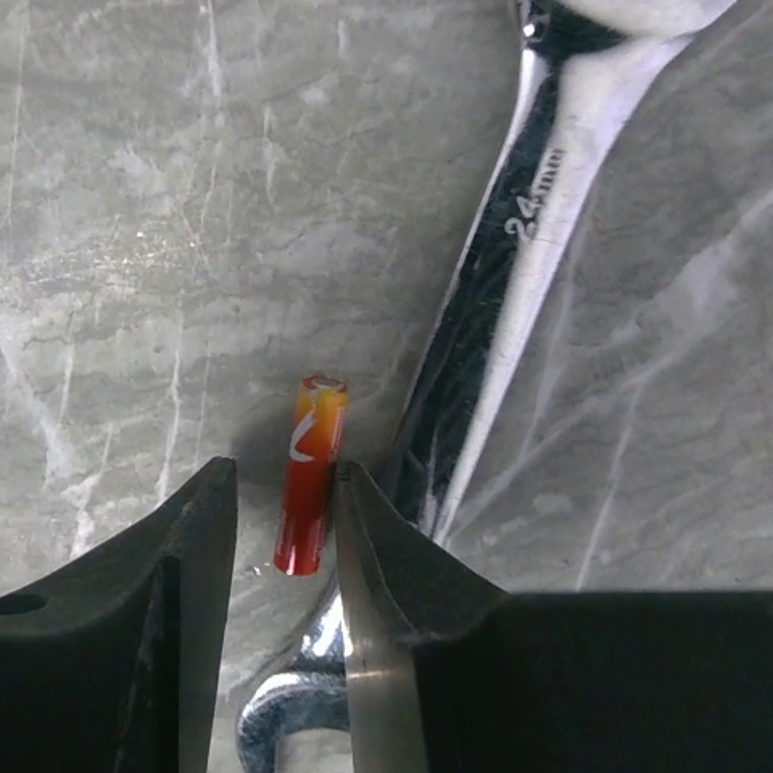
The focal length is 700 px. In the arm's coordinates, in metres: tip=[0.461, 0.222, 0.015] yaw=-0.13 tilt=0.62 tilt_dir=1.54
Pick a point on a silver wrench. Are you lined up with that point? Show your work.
Silver wrench: pixel (596, 44)
Spot straight below the gripper: (282, 471)
Error right in the image: about 0.058 m
Error up in the image: about 0.082 m
Image right, in the arm's axes = (cos(yaw), sin(yaw)) = (cos(-0.13), sin(-0.13)) = (0.992, -0.130)
Image up, in the arm's axes = (-sin(yaw), cos(yaw)) = (0.130, 0.992)
Move = error right * image right + error up * image up = 0.058 * (0.992, -0.130) + 0.082 * (0.130, 0.992) = (0.068, 0.074) m
New position = tip + move = (0.461, 0.222) + (0.068, 0.074) = (0.529, 0.296) m
Length of the move = sqrt(0.068^2 + 0.074^2) = 0.100 m
Lined up (within 0.02 m)? 0.100 >= 0.02, so no
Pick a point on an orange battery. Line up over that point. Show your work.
Orange battery: pixel (322, 401)
Spot straight below the gripper: (282, 471)
Error right in the image: about 0.009 m
Error up in the image: about 0.015 m
Image right, in the arm's axes = (cos(yaw), sin(yaw)) = (cos(-0.13), sin(-0.13)) = (0.992, -0.130)
Image up, in the arm's axes = (-sin(yaw), cos(yaw)) = (0.130, 0.992)
Move = error right * image right + error up * image up = 0.009 * (0.992, -0.130) + 0.015 * (0.130, 0.992) = (0.011, 0.014) m
New position = tip + move = (0.461, 0.222) + (0.011, 0.014) = (0.472, 0.236) m
Length of the move = sqrt(0.011^2 + 0.014^2) = 0.018 m
Lined up to begin with (within 0.02 m)? 0.018 < 0.02, so yes
